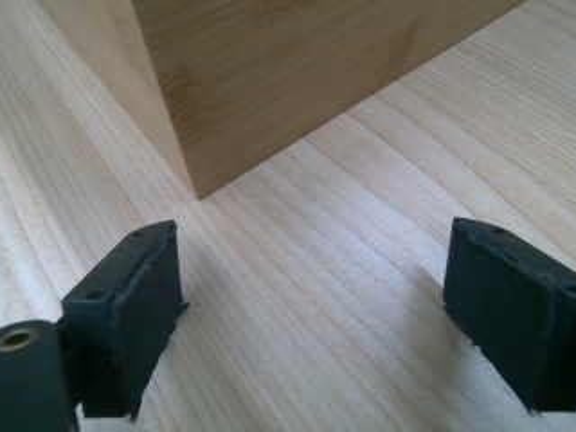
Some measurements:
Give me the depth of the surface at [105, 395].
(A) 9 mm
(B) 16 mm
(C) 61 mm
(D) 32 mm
(C) 61 mm
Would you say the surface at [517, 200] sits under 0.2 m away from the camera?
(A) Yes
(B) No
(A) Yes
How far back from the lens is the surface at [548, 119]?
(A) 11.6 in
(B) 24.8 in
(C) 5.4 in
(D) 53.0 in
(C) 5.4 in
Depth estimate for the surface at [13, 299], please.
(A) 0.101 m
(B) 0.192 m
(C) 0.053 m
(A) 0.101 m
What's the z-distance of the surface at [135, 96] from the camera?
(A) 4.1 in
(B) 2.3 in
(A) 4.1 in
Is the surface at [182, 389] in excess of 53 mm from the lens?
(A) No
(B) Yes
(B) Yes
